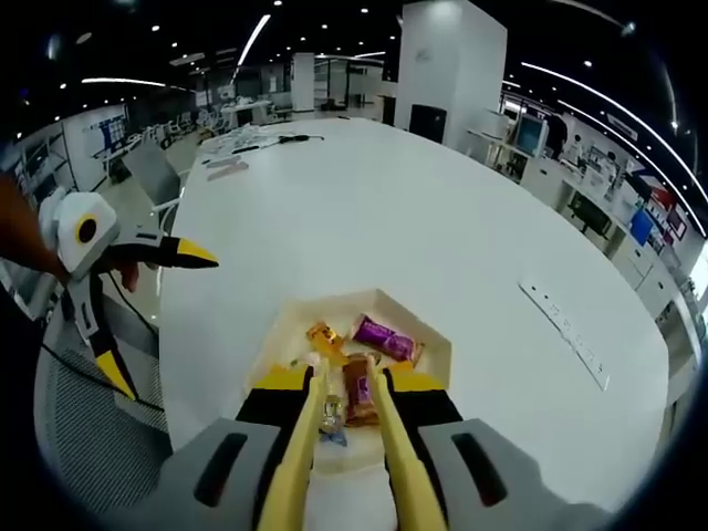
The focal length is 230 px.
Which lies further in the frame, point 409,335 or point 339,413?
point 409,335

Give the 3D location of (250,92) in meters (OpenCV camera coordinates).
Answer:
(-2.569, -4.448, 4.322)

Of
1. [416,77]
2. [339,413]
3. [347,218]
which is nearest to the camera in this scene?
[339,413]

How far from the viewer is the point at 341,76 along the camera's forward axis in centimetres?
471.8

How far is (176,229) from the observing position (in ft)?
1.42

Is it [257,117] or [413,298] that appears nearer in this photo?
[413,298]

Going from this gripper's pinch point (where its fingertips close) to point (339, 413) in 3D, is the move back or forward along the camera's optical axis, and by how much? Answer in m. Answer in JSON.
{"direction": "forward", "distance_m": 0.066}

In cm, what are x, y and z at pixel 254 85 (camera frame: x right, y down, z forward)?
(-246.4, -463.3, 427.0)

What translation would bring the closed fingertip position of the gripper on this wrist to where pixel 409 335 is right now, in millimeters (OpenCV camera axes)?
(60, 29, 142)

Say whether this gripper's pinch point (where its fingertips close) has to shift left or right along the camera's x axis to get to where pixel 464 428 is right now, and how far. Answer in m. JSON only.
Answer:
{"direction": "right", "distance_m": 0.024}

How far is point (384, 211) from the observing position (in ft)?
1.63

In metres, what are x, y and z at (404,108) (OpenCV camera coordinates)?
(0.730, -2.177, 2.639)

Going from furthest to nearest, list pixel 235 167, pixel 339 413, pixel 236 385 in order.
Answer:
pixel 235 167, pixel 236 385, pixel 339 413

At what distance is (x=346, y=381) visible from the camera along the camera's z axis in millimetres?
226

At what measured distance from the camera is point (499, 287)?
351mm

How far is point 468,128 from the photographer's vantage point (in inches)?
89.44

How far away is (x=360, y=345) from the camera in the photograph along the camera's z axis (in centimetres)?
25.6

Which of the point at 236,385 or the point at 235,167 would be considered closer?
the point at 236,385

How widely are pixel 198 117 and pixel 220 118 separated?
778 millimetres

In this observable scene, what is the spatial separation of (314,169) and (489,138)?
218.6 centimetres

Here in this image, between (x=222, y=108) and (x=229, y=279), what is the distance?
578.6 centimetres

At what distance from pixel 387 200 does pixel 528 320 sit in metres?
0.40

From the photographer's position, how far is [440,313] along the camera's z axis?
310mm

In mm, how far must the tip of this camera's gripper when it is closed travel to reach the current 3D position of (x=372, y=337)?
131

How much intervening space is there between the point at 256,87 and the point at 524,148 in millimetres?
6006

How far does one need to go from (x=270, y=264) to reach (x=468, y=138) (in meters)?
3.04

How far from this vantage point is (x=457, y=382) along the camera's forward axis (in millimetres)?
236
